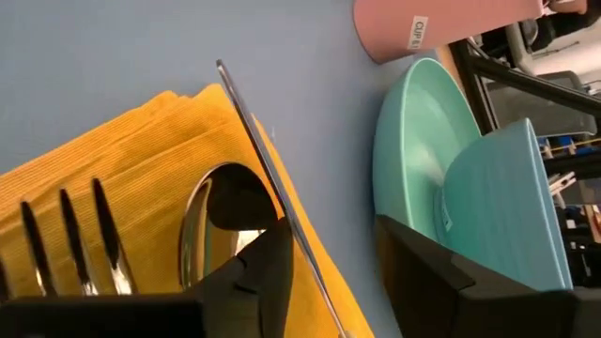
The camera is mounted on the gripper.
> Roughly how far is the napkin at (123, 179) from the spot at (255, 32) in the actual scene (centimeters)?
9.7
> Roughly how far is the spot at (357, 48) from the spot at (334, 86) in the actual scene (centimeters)?
5.5
> Roughly how far is the spot at (147, 263) from the spot at (467, 75) in the actual scene (centimeters)?
56.0
> Roughly how far is the spot at (191, 176) from the spot at (451, 158) in the actual scene (centimeters)?
28.7
